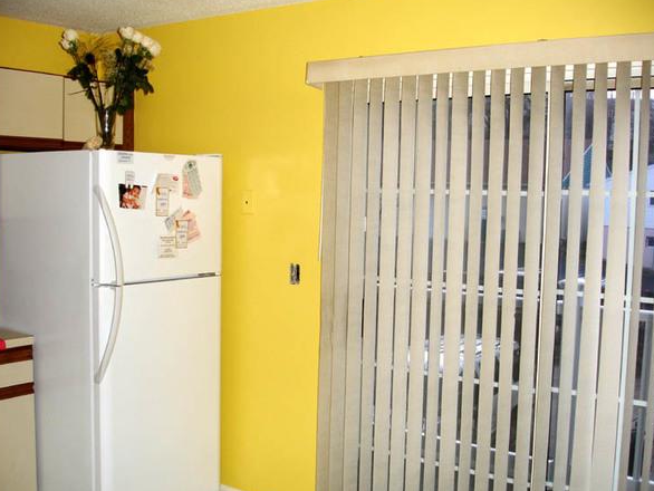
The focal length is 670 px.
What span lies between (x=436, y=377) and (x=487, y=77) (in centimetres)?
129

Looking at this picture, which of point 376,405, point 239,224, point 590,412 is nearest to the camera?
point 590,412

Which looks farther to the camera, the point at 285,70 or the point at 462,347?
the point at 285,70

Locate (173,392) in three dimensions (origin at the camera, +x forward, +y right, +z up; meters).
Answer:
(3.26, -0.75, -0.72)

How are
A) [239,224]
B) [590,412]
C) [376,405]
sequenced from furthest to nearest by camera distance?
1. [239,224]
2. [376,405]
3. [590,412]

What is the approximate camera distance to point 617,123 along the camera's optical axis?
2.44 metres

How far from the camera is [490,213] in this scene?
8.83ft

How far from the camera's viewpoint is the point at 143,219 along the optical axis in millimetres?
3066

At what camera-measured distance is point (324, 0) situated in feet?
10.5

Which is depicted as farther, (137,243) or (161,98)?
(161,98)

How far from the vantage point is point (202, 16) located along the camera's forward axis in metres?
3.58

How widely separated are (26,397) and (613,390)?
259cm

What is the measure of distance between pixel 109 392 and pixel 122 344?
216mm

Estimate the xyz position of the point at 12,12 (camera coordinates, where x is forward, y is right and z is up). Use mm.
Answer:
(3517, -1639, 1214)

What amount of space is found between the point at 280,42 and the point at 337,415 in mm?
1843

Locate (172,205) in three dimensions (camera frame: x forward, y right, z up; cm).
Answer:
(319, -73, 19)

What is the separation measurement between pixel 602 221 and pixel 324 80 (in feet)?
4.42

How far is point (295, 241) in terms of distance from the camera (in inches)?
133

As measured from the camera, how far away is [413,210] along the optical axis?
9.52ft

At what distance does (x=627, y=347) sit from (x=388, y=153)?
123 centimetres

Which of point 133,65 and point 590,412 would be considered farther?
point 133,65

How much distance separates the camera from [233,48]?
3525mm

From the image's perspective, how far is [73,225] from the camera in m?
3.00
